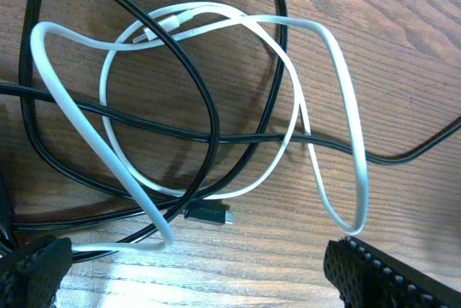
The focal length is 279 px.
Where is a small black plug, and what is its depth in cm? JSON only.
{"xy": [206, 212], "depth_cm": 14.2}
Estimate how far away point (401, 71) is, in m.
0.191
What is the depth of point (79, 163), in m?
0.129
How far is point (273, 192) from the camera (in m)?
0.163
